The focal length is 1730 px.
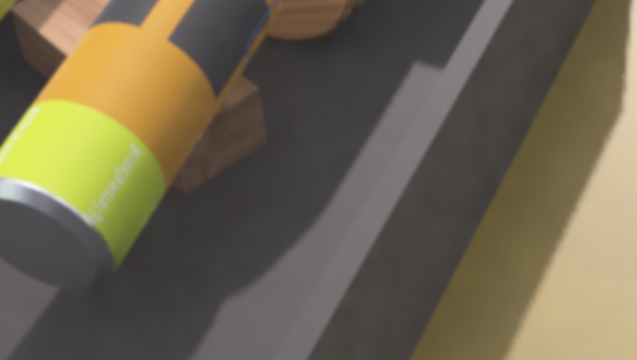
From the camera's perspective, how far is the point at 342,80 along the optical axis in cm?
68.2

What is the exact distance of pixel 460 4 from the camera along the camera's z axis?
27.84 inches

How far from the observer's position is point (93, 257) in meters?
0.56

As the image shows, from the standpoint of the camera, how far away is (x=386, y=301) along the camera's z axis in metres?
0.55

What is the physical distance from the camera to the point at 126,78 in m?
0.58

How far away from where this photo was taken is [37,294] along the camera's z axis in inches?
24.41

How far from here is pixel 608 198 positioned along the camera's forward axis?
24.70 inches
